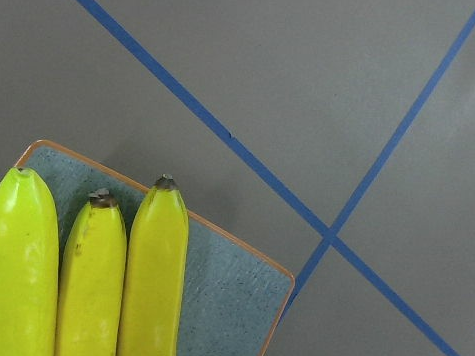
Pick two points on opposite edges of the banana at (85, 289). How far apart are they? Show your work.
Actual size ≈ 3.6 cm
Edges: (60, 287), (121, 293)
Size in the image = √((121 − 60)² + (293 − 287)²) = 61 px
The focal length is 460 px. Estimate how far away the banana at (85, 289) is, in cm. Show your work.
Depth = focal length × actual size ÷ size in the image = 460 × 3.6 ÷ 61 = 27.1 cm
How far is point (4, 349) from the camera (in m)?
0.257
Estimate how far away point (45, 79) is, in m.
0.339
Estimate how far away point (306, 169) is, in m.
0.421
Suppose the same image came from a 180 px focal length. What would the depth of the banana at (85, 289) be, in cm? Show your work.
Depth = focal length × actual size ÷ size in the image = 180 × 3.6 ÷ 61 = 10.6 cm
